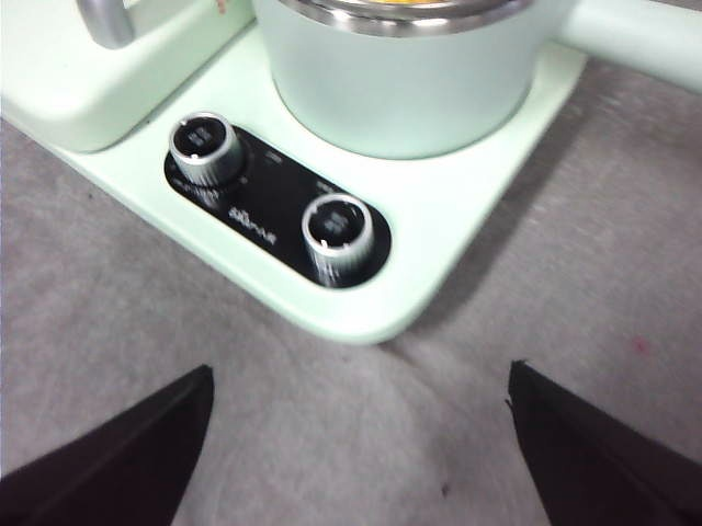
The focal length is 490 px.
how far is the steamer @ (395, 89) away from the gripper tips 5.7 inches
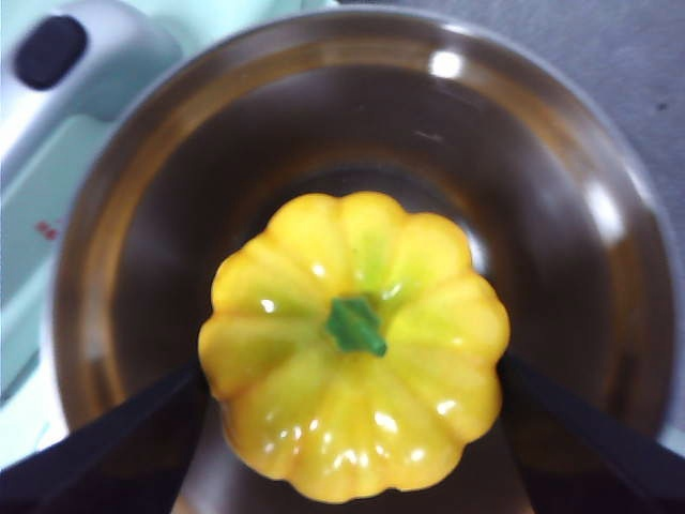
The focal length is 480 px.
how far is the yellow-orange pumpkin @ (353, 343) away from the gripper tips 1.1 inches
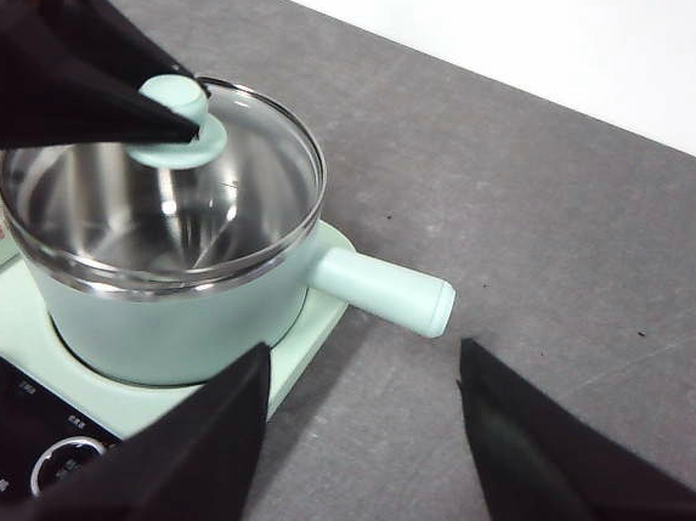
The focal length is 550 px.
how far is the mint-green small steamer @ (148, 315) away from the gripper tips 6.2 inches
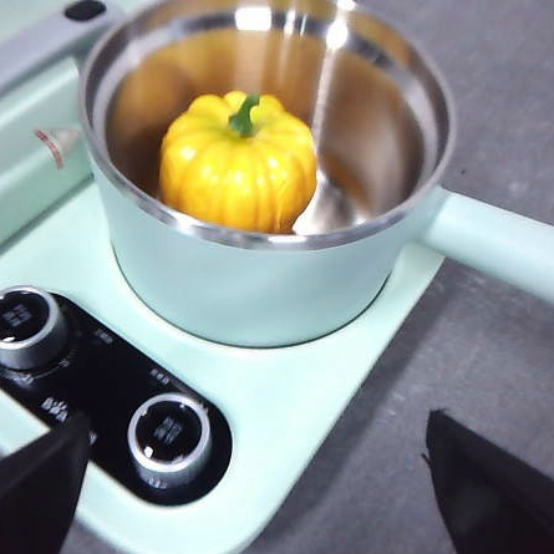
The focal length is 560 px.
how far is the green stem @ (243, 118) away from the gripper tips 7.2 inches
